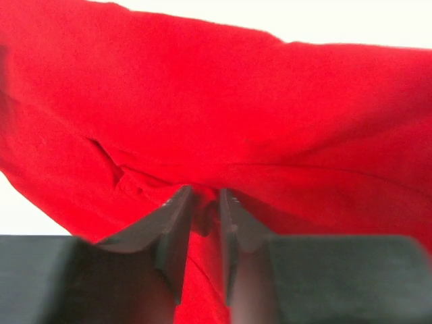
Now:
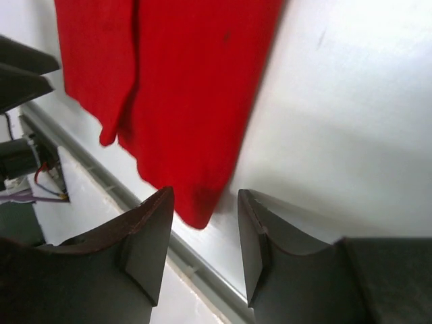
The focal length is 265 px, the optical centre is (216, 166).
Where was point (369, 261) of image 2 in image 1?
on the gripper
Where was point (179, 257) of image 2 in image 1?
out of view
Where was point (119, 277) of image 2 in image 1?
on the gripper
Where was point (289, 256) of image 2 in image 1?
on the gripper
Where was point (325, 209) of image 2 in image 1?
out of view
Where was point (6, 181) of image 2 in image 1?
out of view
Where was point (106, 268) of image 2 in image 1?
on the gripper
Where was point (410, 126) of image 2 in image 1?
out of view
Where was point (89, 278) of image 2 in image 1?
on the gripper
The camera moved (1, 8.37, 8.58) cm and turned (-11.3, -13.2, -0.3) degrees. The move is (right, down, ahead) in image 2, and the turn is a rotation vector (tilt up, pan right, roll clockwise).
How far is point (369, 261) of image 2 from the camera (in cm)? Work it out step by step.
Same point in image 1: it moves with the camera, so can't triangulate
Depth ~ 3.4 cm
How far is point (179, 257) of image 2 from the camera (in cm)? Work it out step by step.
Same point in image 1: out of view, so can't triangulate
Depth ~ 23.7 cm
